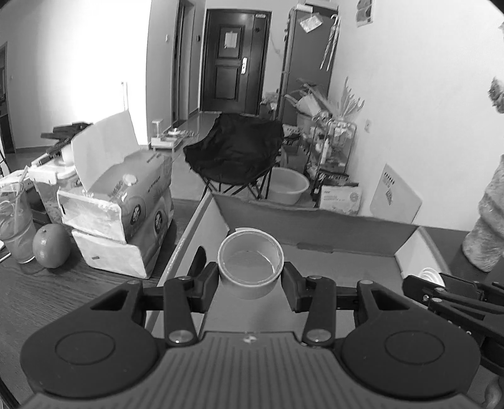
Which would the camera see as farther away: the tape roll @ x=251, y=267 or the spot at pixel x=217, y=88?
spot at pixel x=217, y=88
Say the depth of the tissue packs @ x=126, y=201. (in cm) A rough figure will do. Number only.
21
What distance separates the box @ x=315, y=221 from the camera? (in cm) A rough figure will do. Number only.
32
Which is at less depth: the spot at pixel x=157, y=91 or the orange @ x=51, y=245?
orange @ x=51, y=245
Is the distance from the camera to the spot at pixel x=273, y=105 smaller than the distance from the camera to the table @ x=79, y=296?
no
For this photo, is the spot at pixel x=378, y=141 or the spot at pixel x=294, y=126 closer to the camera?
spot at pixel x=378, y=141
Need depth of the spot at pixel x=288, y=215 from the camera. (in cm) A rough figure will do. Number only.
32
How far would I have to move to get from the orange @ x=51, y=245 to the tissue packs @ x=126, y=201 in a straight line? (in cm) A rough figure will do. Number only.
15
